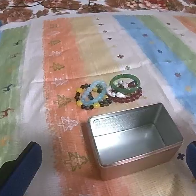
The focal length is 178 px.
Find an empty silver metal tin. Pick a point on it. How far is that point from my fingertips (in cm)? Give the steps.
Where the fingertips would meet: pixel (113, 140), depth ≈ 13.1 cm
Empty silver metal tin: pixel (134, 139), depth ≈ 33.6 cm
Ahead = object depth - fingertip depth = 33.6 - 13.1 = 20.5 cm
Right of the fingertips ≈ 4.0 cm
Down from the fingertips ≈ 5.3 cm
Total distance = √(ahead² + right² + down²) = √(20.5² + 4.0² + 5.3²) = 21.5 cm
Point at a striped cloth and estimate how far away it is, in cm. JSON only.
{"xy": [10, 83], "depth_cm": 42.1}
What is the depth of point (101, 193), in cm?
26.0
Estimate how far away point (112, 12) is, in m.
0.80
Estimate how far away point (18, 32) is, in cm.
61.5
